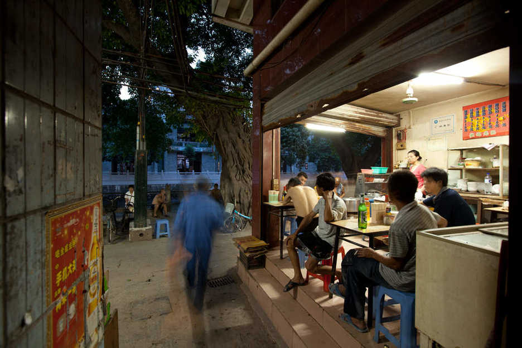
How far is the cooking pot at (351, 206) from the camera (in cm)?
443.6
